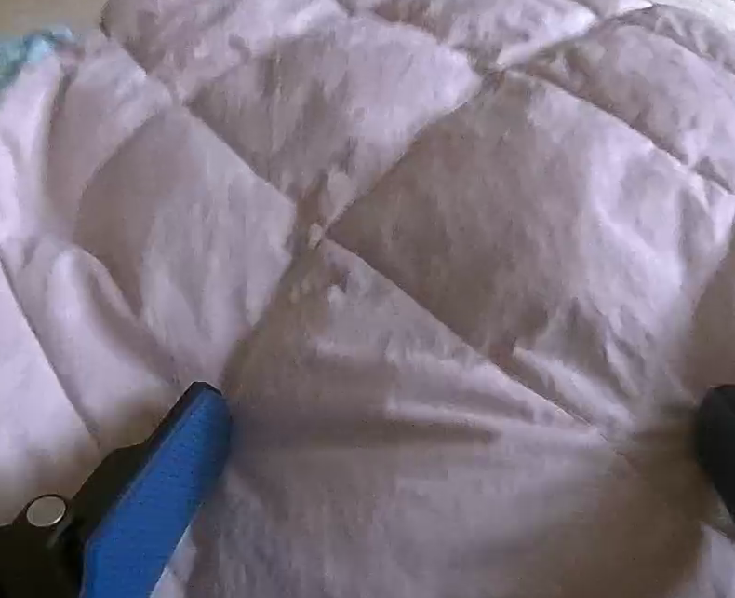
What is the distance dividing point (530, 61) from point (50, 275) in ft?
0.464

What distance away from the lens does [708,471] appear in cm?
8.9

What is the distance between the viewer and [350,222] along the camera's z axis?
121 millimetres

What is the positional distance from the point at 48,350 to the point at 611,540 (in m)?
0.115

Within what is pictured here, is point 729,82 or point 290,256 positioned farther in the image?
point 729,82

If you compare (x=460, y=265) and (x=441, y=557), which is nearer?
(x=441, y=557)

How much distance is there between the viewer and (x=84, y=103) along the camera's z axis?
6.23 inches

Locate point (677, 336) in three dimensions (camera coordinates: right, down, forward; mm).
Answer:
(61, 9, 102)

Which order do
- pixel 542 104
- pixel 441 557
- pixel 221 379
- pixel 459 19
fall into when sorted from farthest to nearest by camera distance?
pixel 459 19 → pixel 542 104 → pixel 221 379 → pixel 441 557

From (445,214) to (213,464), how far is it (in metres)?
0.068

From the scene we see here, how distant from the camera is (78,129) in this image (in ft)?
0.499

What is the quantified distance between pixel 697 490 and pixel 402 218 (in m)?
0.081

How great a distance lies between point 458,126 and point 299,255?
50 mm

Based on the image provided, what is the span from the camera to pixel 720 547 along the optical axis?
0.266 ft

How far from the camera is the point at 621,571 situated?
0.083 meters

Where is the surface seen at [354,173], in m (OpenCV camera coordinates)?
(-0.003, -0.028, 0.127)

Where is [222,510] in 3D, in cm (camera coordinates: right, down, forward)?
(-2.7, 3.8, 9.6)

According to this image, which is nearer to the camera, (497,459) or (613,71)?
(497,459)

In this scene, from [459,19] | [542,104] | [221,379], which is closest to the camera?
[221,379]

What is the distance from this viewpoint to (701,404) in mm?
94

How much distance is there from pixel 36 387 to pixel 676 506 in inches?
4.96

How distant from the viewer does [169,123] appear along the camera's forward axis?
146mm

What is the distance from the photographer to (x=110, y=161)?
141mm
